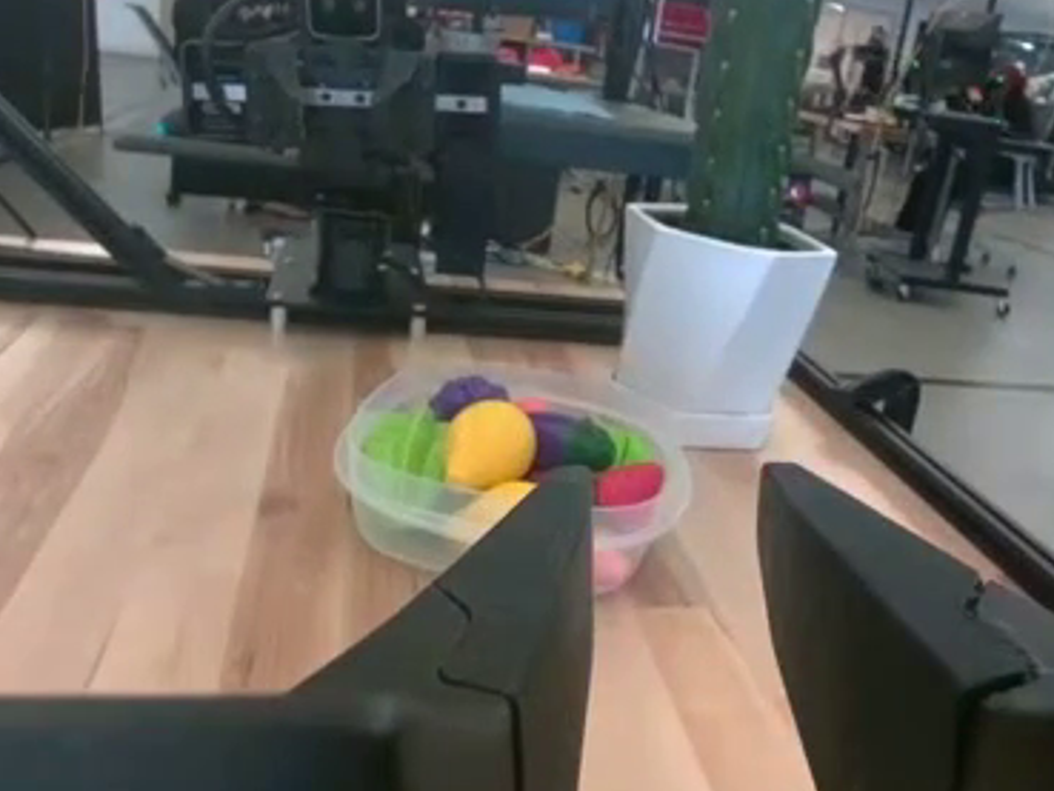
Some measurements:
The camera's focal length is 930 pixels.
The picture puts the yellow toy lemon at <492, 432> at a depth of 0.440 meters.
To grasp the yellow toy lemon at <492, 432>, the gripper must open about 0.042 meters.
